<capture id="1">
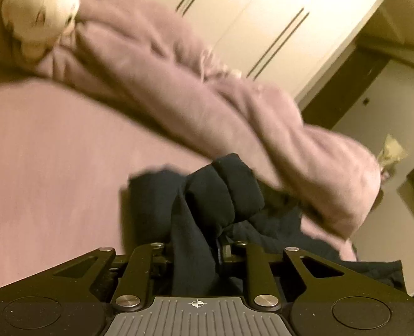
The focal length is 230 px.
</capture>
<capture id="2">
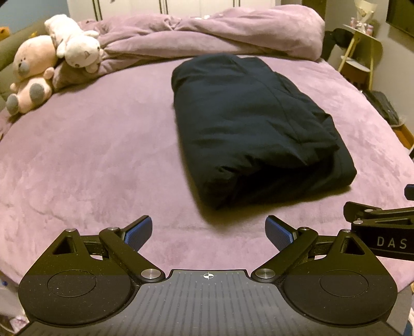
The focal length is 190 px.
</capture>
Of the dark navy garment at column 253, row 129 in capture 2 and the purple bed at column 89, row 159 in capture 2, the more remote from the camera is the purple bed.
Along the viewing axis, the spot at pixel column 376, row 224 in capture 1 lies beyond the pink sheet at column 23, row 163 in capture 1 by 148.6 centimetres.
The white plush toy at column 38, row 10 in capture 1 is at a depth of 24.1 centimetres.
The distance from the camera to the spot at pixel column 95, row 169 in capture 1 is 30.4 centimetres.
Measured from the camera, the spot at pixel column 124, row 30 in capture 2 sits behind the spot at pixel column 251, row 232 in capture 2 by 40.2 centimetres.
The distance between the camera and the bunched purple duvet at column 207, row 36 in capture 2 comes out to 64.7 centimetres.
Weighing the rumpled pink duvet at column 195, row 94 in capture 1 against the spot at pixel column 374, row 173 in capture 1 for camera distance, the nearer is the rumpled pink duvet at column 195, row 94 in capture 1.
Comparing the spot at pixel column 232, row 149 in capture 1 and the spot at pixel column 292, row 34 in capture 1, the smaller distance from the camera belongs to the spot at pixel column 232, row 149 in capture 1.
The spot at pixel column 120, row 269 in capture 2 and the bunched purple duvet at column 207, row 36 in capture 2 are 82.9 centimetres apart.
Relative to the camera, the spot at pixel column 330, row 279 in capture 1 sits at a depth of 6.6 centimetres.
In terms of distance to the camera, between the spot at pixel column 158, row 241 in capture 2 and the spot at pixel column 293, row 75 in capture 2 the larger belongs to the spot at pixel column 293, row 75 in capture 2.
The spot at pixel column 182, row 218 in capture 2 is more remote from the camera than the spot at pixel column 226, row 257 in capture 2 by 3.7 centimetres.
